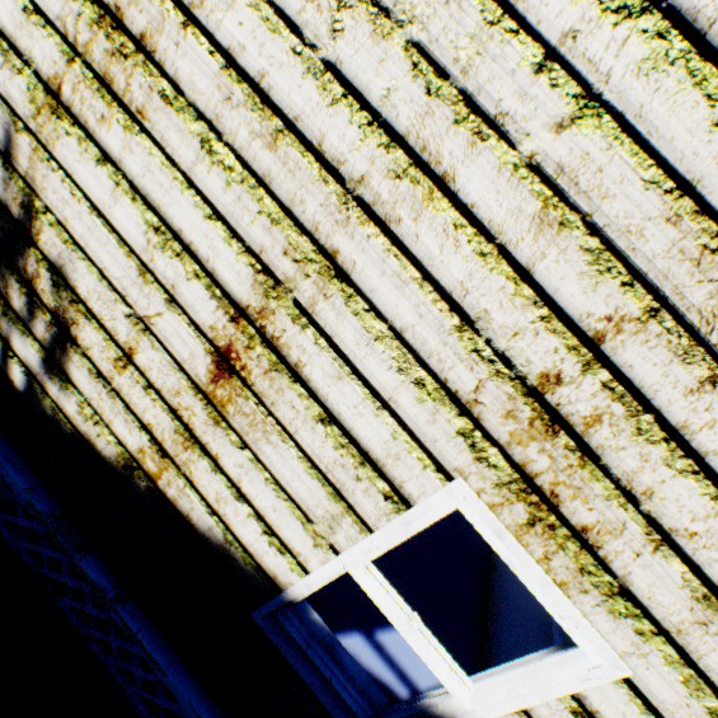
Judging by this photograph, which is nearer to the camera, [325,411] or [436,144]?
[436,144]

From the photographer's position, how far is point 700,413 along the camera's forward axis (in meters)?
1.40

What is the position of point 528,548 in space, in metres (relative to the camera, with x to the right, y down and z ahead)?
(0.71, 0.80, 1.70)

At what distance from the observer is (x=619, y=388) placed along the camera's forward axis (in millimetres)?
1462

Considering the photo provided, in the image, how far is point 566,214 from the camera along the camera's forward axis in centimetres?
141

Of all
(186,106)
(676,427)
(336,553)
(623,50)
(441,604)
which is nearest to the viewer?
(623,50)

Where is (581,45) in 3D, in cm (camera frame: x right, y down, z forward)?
(68, -97, 131)

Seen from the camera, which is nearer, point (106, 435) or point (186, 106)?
point (186, 106)

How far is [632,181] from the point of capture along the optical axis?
1332 mm

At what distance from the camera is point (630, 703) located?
5.53ft

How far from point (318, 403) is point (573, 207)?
126 centimetres

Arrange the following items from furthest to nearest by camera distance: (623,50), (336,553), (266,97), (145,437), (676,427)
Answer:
(145,437), (336,553), (266,97), (676,427), (623,50)

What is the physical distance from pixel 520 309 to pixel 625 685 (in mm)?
1630

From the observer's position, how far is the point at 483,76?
1409 mm

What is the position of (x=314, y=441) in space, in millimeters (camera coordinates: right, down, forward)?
(-217, 403, 1948)

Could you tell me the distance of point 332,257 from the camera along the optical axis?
1723mm

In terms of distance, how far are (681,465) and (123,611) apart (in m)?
3.27

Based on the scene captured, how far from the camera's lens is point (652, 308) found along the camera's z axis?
1.38 meters

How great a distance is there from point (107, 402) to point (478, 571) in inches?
234

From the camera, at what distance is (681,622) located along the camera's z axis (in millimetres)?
1552

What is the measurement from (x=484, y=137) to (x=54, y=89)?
2126 millimetres

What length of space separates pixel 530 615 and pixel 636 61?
5.74 metres

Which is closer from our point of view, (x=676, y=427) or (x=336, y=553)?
(x=676, y=427)
